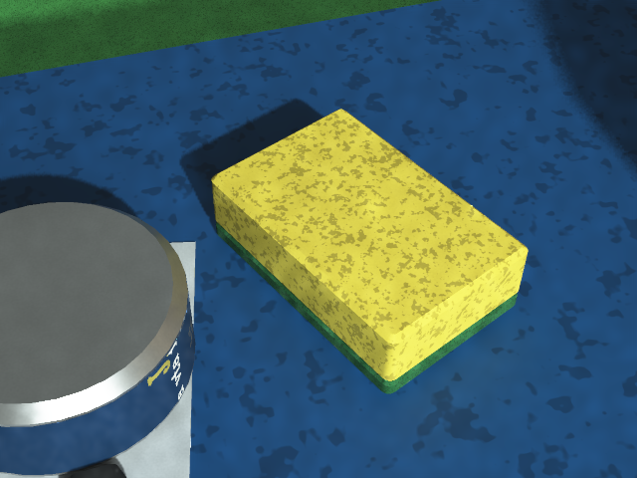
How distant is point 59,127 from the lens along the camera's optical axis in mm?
394

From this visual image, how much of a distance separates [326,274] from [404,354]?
0.113 ft

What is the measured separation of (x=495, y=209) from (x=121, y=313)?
0.151 m

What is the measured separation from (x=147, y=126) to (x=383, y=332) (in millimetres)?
156

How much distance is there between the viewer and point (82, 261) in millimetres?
296

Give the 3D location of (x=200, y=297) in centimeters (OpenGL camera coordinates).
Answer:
(-4.0, -2.0, -33.4)

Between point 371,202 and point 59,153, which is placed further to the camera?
point 59,153

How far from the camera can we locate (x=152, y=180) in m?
0.373

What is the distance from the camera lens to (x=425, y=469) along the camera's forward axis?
289 millimetres

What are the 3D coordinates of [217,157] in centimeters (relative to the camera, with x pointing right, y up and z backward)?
(-4.0, 3.2, -38.3)

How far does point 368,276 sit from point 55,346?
0.314 feet

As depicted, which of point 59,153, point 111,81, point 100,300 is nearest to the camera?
point 100,300

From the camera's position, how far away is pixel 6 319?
281mm

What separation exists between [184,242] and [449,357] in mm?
103

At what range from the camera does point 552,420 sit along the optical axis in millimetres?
301

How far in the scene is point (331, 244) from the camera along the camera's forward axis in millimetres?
312

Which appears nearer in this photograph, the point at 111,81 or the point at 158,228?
the point at 158,228

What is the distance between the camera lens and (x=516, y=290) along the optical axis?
0.324 metres

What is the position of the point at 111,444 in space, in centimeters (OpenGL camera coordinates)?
(-5.9, -5.9, -28.0)

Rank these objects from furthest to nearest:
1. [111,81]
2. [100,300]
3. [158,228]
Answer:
[111,81]
[158,228]
[100,300]

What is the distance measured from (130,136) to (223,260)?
78 millimetres

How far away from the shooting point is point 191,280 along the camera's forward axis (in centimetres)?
33.8

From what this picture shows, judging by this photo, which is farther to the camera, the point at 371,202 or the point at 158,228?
the point at 158,228
